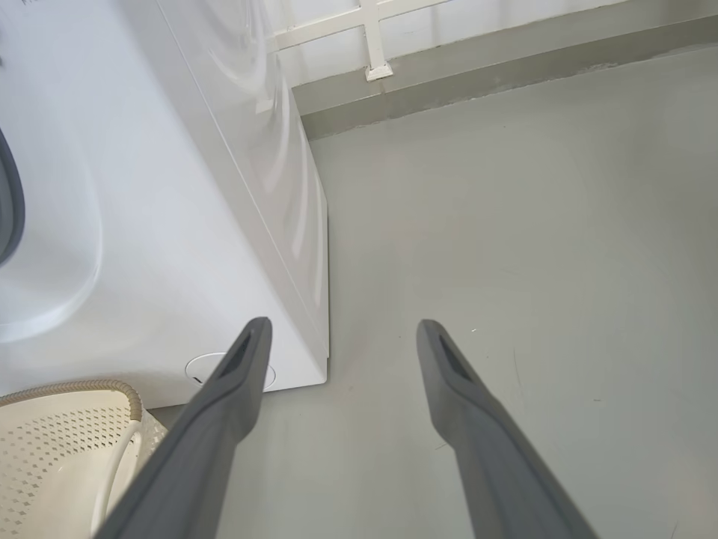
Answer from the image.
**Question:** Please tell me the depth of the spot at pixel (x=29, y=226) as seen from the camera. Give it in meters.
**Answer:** Around 0.285 meters.

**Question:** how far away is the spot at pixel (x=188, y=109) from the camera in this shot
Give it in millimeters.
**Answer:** Looks like 238 millimeters.

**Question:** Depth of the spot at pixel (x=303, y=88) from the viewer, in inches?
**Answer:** It's roughly 37.3 inches from the lens.

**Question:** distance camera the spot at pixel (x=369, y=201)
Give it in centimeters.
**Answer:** Estimated at 73.0 centimeters.

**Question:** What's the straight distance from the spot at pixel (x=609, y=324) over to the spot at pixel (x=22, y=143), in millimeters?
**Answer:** Around 622 millimeters.

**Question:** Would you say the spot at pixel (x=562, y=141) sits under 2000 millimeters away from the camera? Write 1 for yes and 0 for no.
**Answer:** 1

